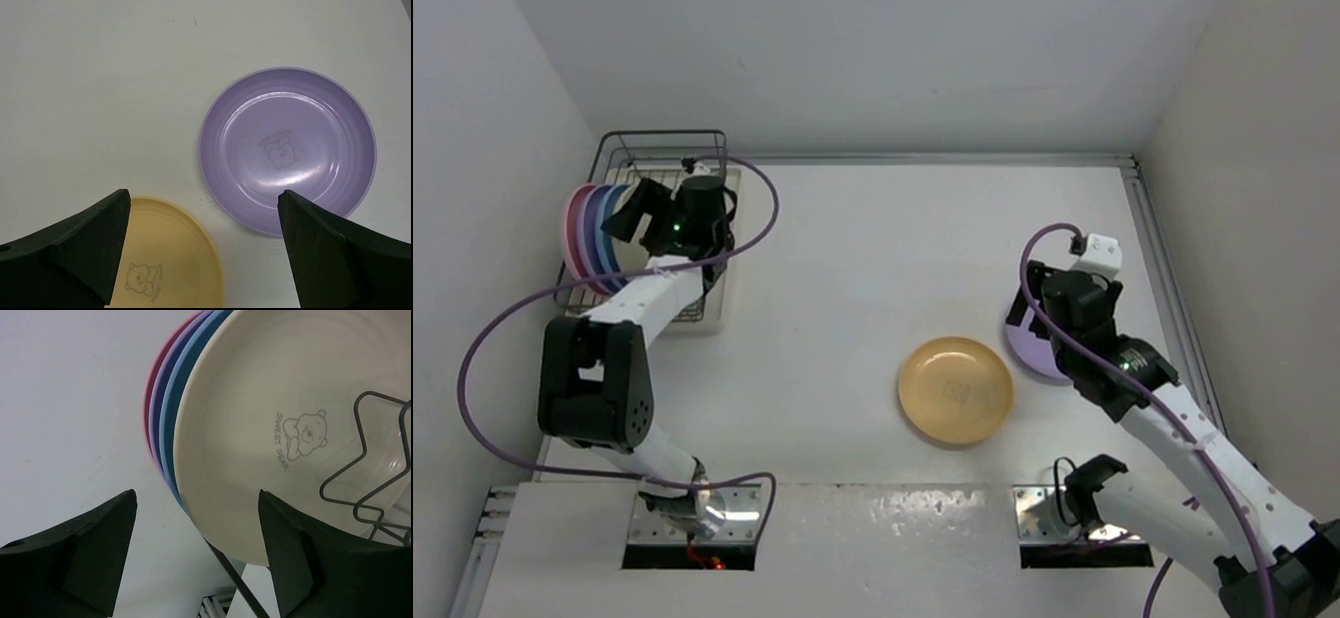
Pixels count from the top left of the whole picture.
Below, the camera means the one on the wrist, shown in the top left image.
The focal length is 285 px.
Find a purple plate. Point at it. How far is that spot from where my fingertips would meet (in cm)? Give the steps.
Where the fingertips would meet: at (202, 196), depth ≈ 14.9 cm
Purple plate: at (289, 147), depth ≈ 34.3 cm
Forward = object depth - fingertip depth = 34.3 - 14.9 = 19.4 cm
Right of the fingertips ≈ 10.2 cm
Down from the fingertips ≈ -3.0 cm
Straight-line distance = √(forward² + right² + down²) = √(19.4² + 10.2² + (-3.0)²) = 22.1 cm
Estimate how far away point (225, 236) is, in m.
0.34
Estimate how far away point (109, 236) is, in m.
0.12
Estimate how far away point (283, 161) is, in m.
0.34
